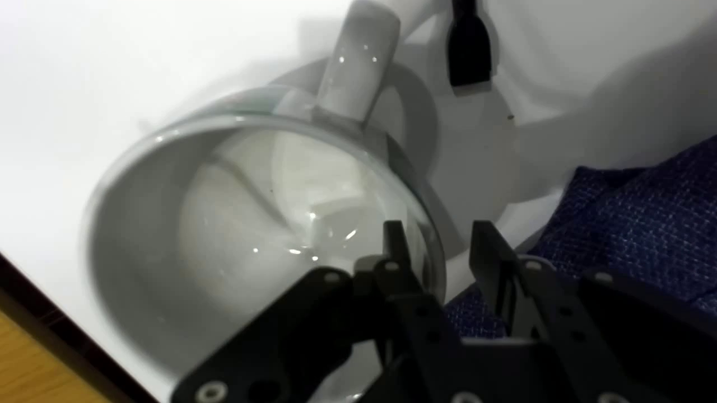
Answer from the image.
The z-distance from the camera to the spot at column 335, row 242 is 7.7 inches.
From the lens, the spot at column 666, row 95 is about 7.4 inches away.
The distance from the camera to the spot at column 428, row 199 is 8.4 inches.
The estimated depth of the spot at column 278, row 243 from the camera is 7.5 inches.
Judging by eye, the spot at column 620, row 385 is 2.8 inches from the camera.
Seen from the camera, the spot at column 463, row 298 lies at a depth of 9.2 inches.
Seen from the camera, the spot at column 190, row 358 lies at a depth of 5.9 inches.
